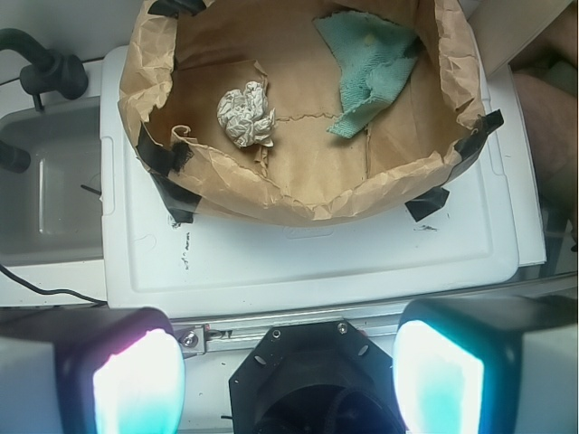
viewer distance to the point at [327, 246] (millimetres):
291
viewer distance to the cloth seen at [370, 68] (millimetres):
291
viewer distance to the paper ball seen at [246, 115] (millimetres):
265
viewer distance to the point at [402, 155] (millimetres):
299
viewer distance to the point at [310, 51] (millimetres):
315
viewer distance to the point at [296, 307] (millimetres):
287
